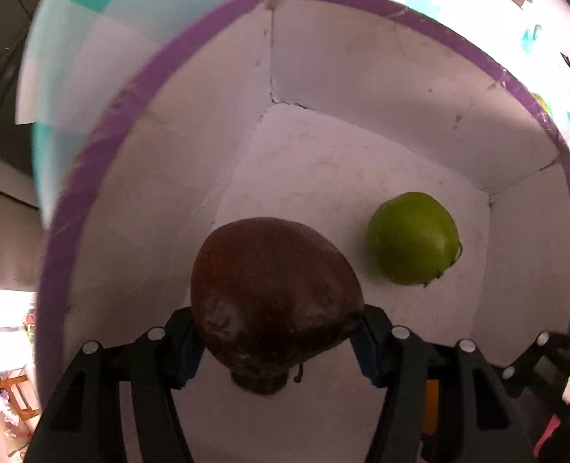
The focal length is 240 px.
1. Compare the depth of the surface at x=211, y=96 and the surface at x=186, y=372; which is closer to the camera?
the surface at x=186, y=372
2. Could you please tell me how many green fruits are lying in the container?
There is one green fruit in the container.
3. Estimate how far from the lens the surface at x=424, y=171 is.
0.175m
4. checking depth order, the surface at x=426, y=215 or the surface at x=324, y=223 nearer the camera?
the surface at x=426, y=215
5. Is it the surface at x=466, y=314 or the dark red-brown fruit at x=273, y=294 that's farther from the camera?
the surface at x=466, y=314
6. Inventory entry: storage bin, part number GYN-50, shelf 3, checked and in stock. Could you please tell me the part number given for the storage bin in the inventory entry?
The part number for the storage bin is GYN-50.
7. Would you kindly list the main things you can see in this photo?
I can see a dark red-brown fruit, a green fruit, a pale container with a purple rim, a partly hidden orange object and a black gripper.
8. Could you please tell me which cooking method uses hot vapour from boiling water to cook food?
Steaming
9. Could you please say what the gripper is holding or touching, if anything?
The gripper is holding a round, glossy, dark red-brown fruit.
